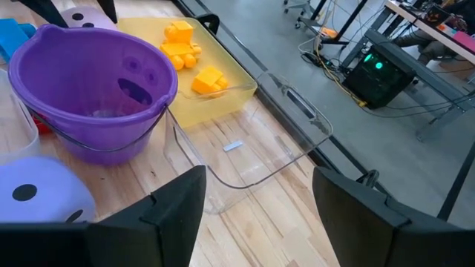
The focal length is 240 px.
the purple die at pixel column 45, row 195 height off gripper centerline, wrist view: down 8 centimetres
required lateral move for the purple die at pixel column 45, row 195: left
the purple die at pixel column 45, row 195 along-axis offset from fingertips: 9 centimetres
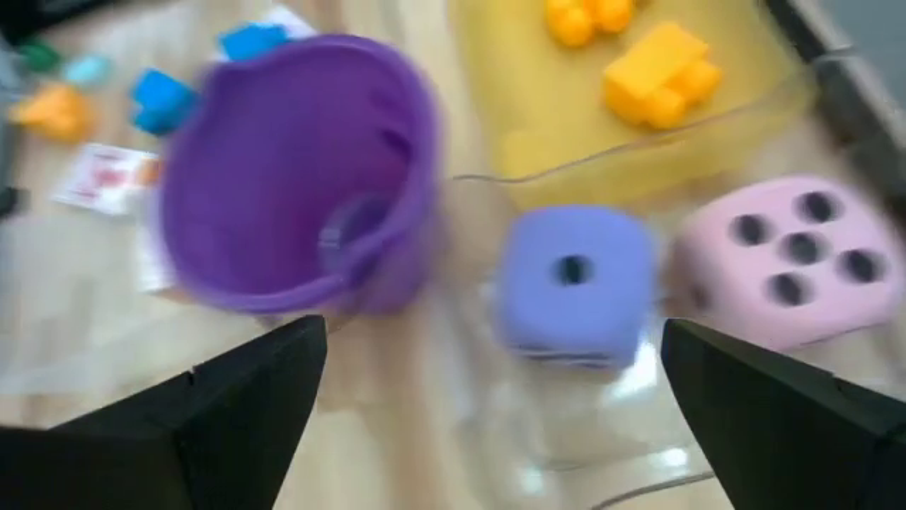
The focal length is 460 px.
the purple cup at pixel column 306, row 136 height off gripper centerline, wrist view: up 2 centimetres
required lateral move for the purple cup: left
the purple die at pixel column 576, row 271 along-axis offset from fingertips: 12 centimetres
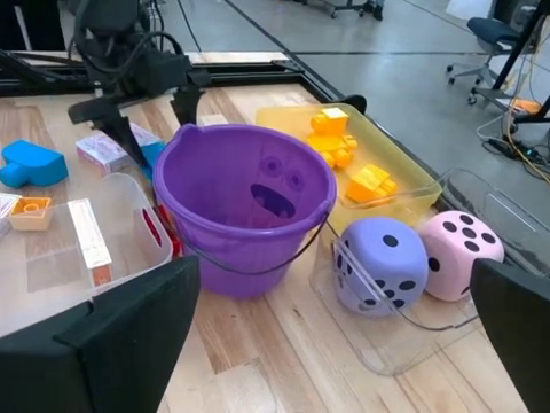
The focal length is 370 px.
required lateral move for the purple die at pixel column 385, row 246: right
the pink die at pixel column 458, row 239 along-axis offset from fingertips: 28 centimetres
